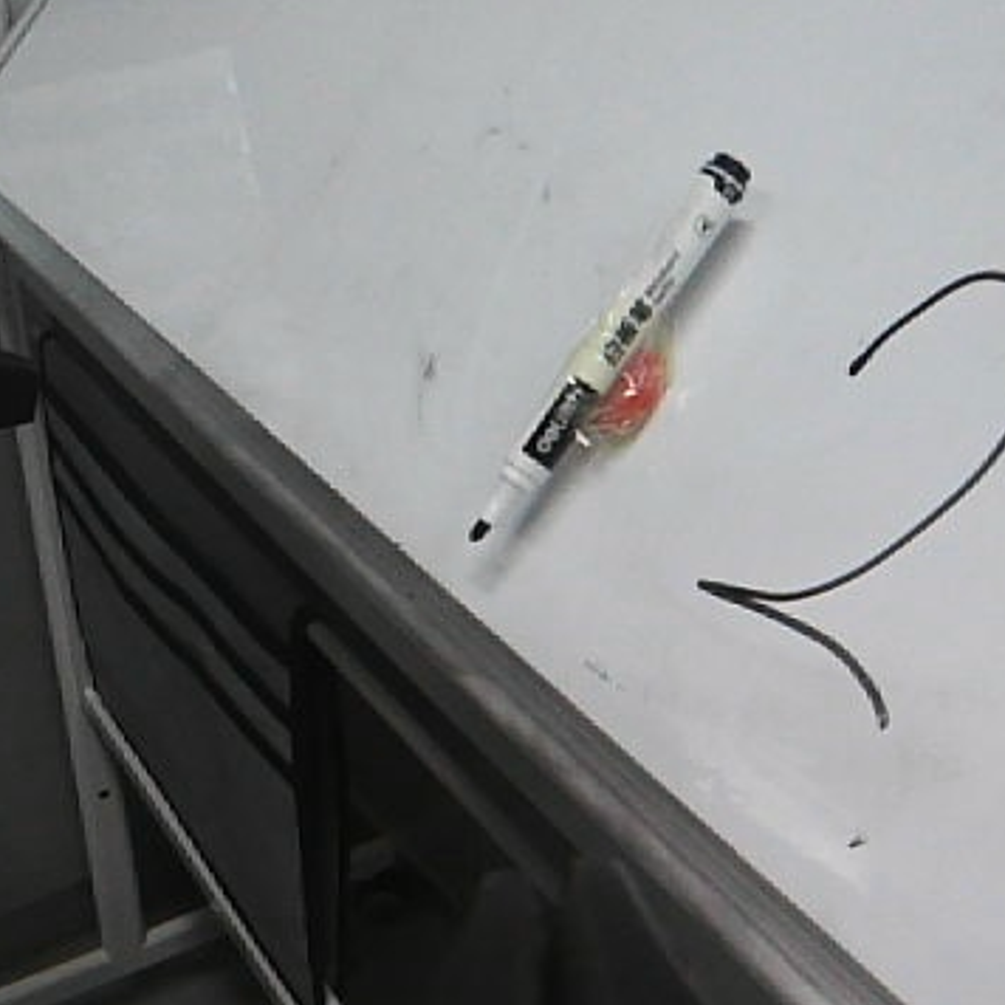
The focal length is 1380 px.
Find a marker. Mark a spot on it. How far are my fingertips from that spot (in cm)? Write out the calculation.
Where the fingertips would meet: at (572, 969), depth ≈ 11.7 cm
Marker: at (605, 348), depth ≈ 41.1 cm
Ahead = object depth - fingertip depth = 41.1 - 11.7 = 29.4 cm
Right of the fingertips ≈ 1.2 cm
Down from the fingertips ≈ -10.5 cm
Distance = sqrt(ahead^2 + right^2 + down^2) = sqrt(29.4^2 + 1.2^2 + (-10.5)^2) = 31.2 cm
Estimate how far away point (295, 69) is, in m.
0.638
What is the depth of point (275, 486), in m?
0.523
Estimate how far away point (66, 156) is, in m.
0.759
